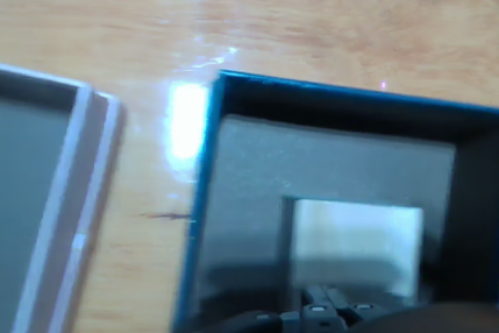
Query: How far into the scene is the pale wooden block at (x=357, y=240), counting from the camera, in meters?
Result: 0.243 m.
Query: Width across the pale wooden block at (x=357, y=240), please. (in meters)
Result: 0.037 m.
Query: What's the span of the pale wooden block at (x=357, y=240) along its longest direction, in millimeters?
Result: 59 mm.
